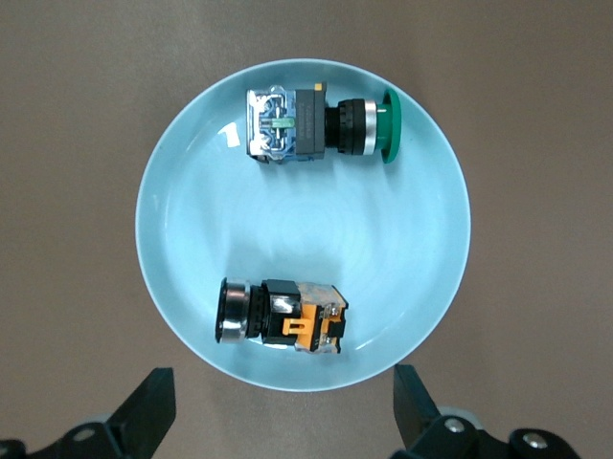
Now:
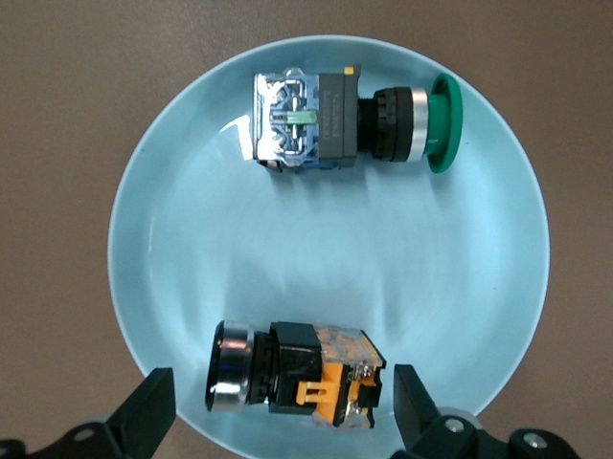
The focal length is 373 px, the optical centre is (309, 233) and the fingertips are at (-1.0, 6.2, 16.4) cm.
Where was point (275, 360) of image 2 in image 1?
[266, 305]
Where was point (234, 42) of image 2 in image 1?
[228, 60]
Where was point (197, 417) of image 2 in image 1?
[209, 352]
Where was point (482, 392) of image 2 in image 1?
[422, 329]
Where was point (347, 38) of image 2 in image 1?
[316, 61]
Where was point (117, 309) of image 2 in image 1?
[144, 272]
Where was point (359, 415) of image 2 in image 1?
[329, 344]
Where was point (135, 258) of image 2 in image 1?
[156, 232]
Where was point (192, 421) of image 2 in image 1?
[205, 356]
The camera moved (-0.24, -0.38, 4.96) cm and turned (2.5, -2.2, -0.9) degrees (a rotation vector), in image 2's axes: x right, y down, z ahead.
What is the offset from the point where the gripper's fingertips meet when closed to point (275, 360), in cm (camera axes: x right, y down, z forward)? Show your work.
Same point in image 1: (266, 305)
Lens distortion: small
Without the rotation = (266, 305) rotated by (-2.5, 2.2, 0.9) degrees = (279, 321)
Shift in y = 321 - 360 = -39 px
Pixels from centre = 321 - 233 = 88 px
Depth = (focal length * move down - pixels from centre * move ahead) / shift = (373 * (-0.38) - 88 * 4.96) / (-39) = (-141.74 - 436.48) / (-39) = -578.22 / (-39) = 14.8 cm
Right of the camera = (x - centre x) * depth / focal length = (275 - 309) * 14.8 / 373 = -1.3 cm
Down from the camera = (y - centre y) * depth / focal length = (360 - 233) * 14.8 / 373 = 5.0 cm
Offset = (right, down, depth) - fingertips = (-1.3, 5.0, 14.8) - (-1.0, 6.2, 16.4) = (-0.3, -1.2, -1.6) cm
Between the fingers? maybe
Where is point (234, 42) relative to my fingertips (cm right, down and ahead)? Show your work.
Same point in image 1: (228, 60)
Lens distortion: small
Without the rotation = (228, 60) rotated by (-2.5, 2.2, 0.9) degrees = (247, 79)
Shift in y = 79 - 42 = 37 px
Pixels from centre = 79 - 233 = -154 px
Depth = (focal length * move down - pixels from centre * move ahead) / shift = (373 * (-0.38) - (-154) * 4.96) / 37 = (-141.74 - (-763.84)) / 37 = 622.1 / 37 = 16.8 cm
Right of the camera = (x - centre x) * depth / focal length = (234 - 309) * 16.8 / 373 = -3.4 cm
Down from the camera = (y - centre y) * depth / focal length = (42 - 233) * 16.8 / 373 = -8.6 cm
Offset = (right, down, depth) - fingertips = (-3.4, -8.6, 16.8) - (-1.0, 6.2, 16.4) = (-2.4, -14.8, 0.4) cm
Between the fingers? no
